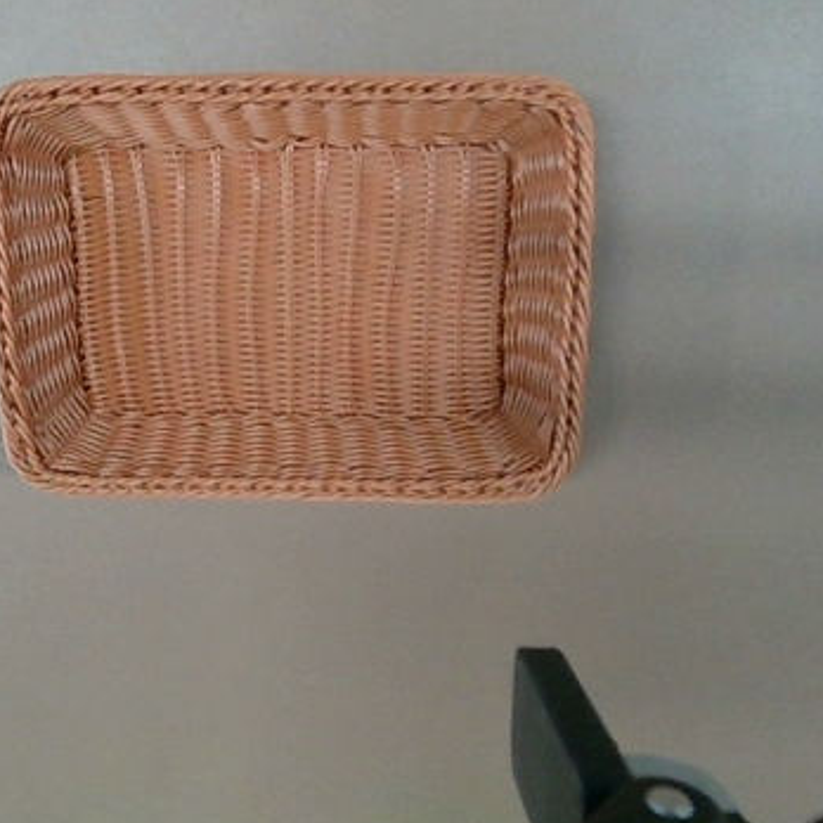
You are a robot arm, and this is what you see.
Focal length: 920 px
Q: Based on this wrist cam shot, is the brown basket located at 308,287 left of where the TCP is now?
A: no
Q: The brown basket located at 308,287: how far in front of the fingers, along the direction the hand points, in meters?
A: around 0.429 m
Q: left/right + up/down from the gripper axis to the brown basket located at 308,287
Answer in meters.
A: right 0.013 m and up 0.065 m
